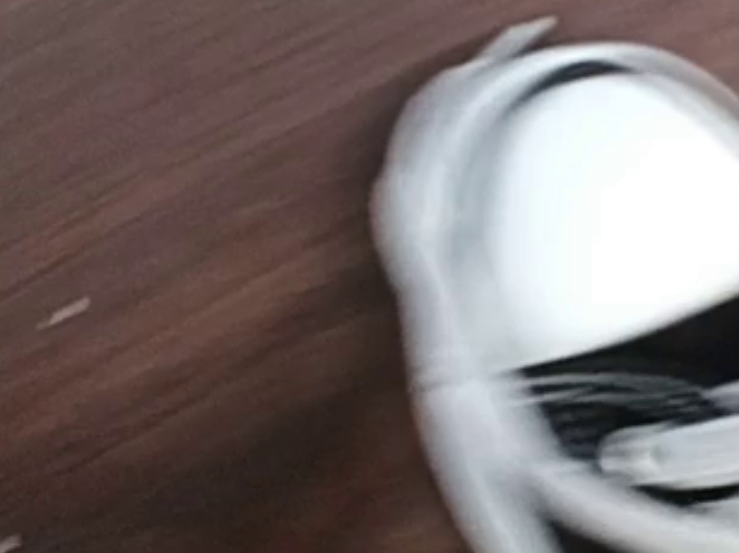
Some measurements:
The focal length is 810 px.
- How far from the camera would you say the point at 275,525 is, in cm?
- It's about 14.6 centimeters away.
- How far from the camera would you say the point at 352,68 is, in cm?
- It's about 17.0 centimeters away.
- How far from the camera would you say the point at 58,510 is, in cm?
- It's about 14.3 centimeters away.
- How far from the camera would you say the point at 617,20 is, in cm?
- It's about 17.8 centimeters away.
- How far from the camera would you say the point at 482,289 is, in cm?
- It's about 12.5 centimeters away.
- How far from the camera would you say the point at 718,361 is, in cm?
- It's about 11.9 centimeters away.
